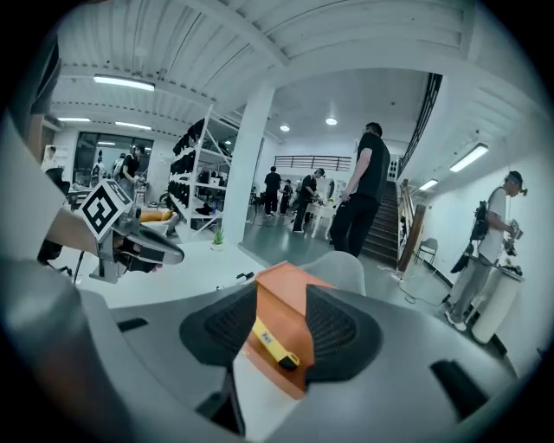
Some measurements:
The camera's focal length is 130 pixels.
Seen from the camera, which is farther off, the box at (286, 298) or the spot at (245, 139)?

Probably the spot at (245, 139).

Who is nearer to the camera, the spot at (192, 224) or the spot at (371, 202)?

the spot at (371, 202)

Please give distance of the box at (286, 298) from the spot at (231, 105). (Unit: m)

My estimate is 3.21 m.

the depth at the spot at (231, 105) in m?

Roughly 2.00 m from the viewpoint.

how far is it the spot at (297, 226) to the spot at (371, 202)
(Unit: m)

It's about 2.25 m.

Is the distance from the camera to the spot at (185, 193) greater than the distance to the spot at (167, 279)? Write 1 for yes and 0 for no.

1

